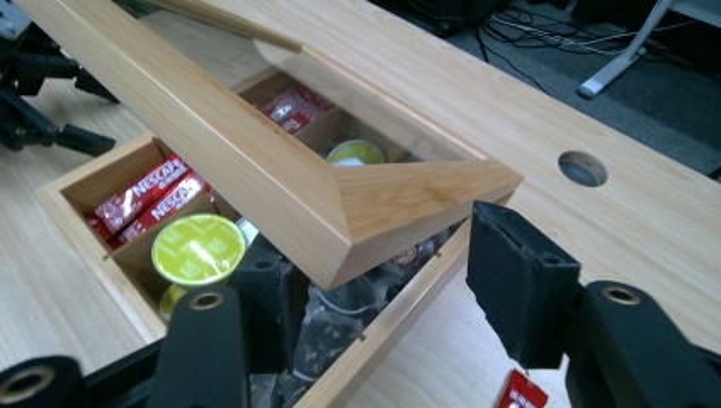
Input: Find a green capsule. Give the pixel, then the depth in mm.
Output: <199, 250>, 223mm
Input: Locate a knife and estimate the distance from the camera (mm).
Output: I don't see the knife anywhere in the frame.
